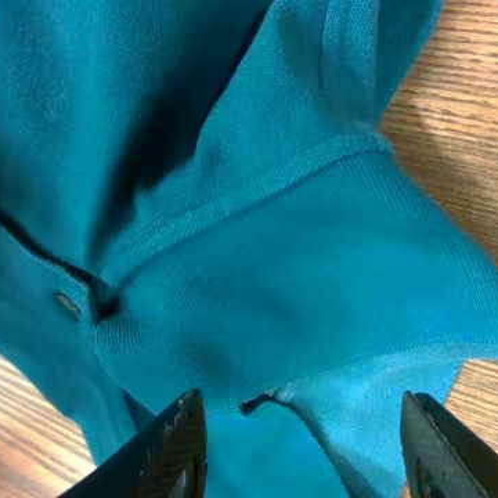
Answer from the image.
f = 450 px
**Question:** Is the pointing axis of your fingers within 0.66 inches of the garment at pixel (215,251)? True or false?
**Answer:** False.

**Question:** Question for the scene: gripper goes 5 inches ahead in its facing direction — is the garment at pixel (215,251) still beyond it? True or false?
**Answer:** False.

